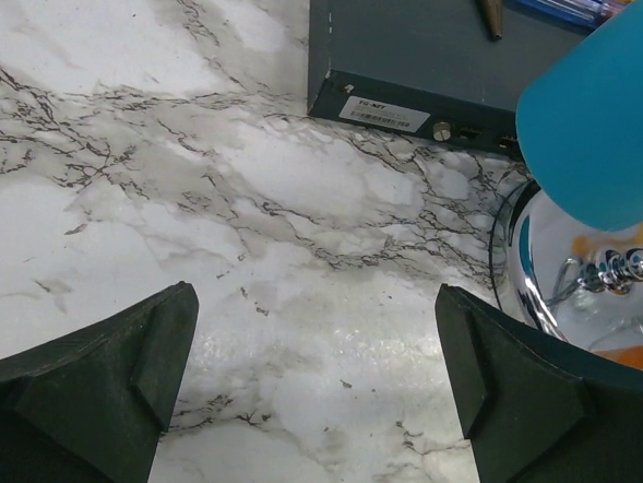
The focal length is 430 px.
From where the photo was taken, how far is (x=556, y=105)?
168mm

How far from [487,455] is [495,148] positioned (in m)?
0.215

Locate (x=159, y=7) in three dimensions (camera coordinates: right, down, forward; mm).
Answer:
(-92, -133, 244)

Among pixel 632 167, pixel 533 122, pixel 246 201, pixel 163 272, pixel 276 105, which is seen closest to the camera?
pixel 632 167

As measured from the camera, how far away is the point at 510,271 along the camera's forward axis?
24.4 cm

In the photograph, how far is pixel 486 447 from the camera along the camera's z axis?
0.107 m

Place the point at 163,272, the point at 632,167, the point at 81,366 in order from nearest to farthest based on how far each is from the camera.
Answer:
the point at 81,366, the point at 632,167, the point at 163,272

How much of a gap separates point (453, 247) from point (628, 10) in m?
0.137

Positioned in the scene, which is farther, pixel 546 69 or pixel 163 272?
pixel 546 69

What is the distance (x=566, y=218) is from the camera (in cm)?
25.9

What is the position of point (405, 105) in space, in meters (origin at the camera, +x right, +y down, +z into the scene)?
(0.047, -0.076, 0.237)

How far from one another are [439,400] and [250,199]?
14.2cm

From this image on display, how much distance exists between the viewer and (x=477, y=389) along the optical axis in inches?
4.44

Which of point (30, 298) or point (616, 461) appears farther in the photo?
point (30, 298)

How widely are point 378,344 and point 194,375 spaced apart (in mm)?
90

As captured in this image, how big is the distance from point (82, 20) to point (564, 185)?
251mm

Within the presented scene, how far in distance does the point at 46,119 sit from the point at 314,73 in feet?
0.448

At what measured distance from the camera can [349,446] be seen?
19.8 cm

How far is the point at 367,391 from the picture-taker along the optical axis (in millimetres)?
208

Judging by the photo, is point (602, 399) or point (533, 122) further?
point (533, 122)

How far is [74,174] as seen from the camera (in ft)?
0.660

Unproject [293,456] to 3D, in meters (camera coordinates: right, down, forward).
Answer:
(-0.013, 0.095, 0.189)

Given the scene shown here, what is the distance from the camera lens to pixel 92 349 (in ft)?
0.297
